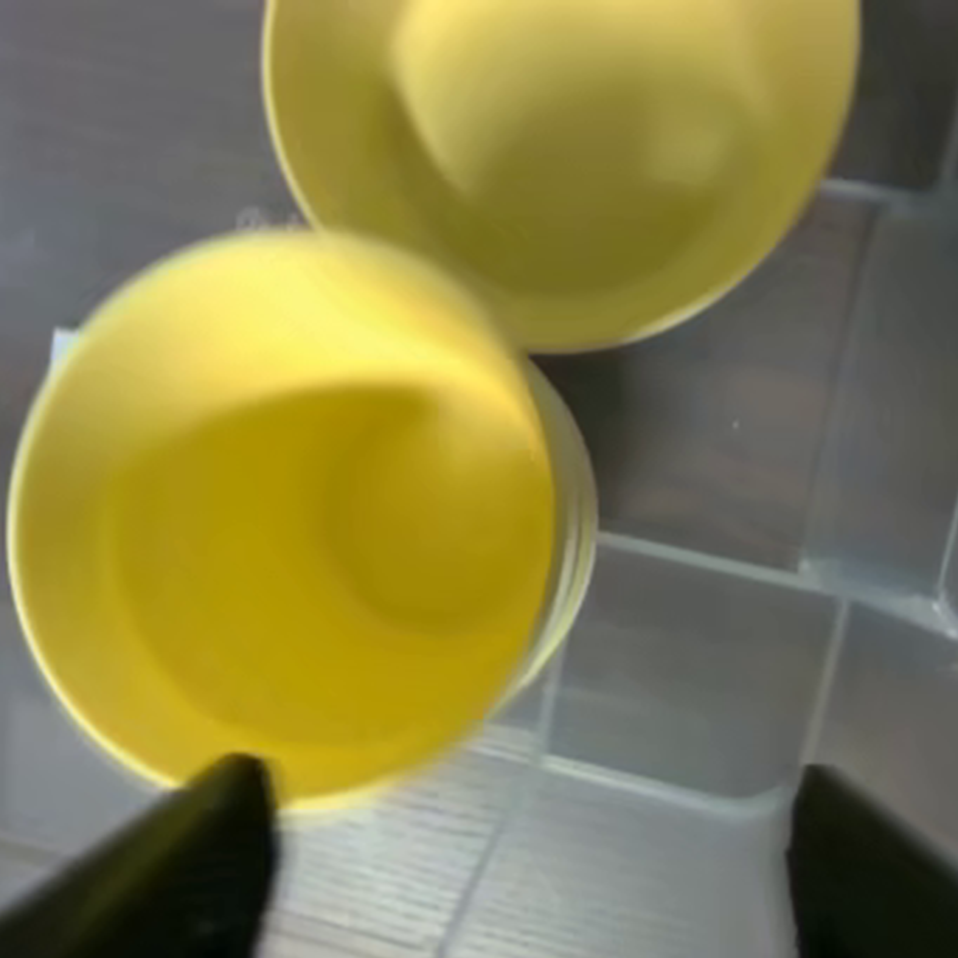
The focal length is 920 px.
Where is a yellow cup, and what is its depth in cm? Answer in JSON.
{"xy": [574, 144], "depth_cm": 21.6}
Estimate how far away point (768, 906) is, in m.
0.260
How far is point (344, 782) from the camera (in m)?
0.134
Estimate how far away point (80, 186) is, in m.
0.264
